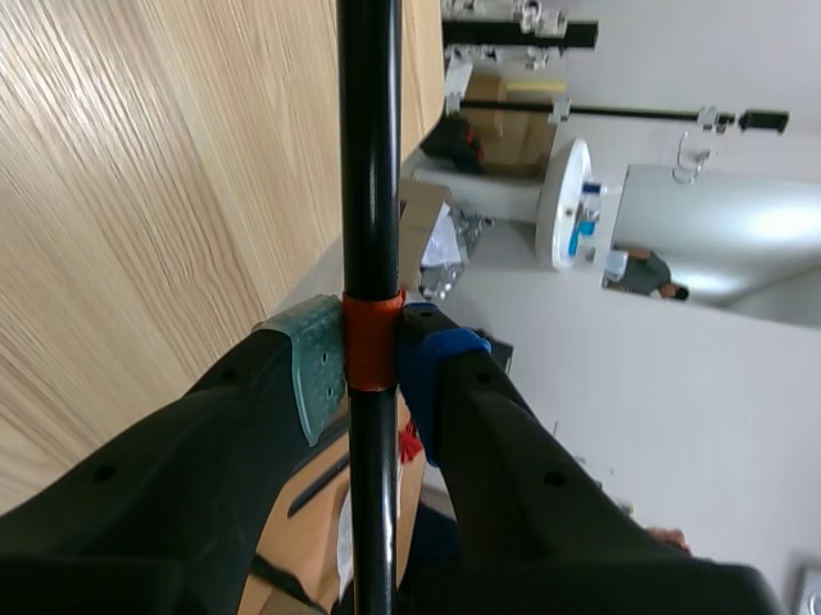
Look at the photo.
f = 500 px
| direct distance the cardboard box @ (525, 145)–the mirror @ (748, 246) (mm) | 1048 |
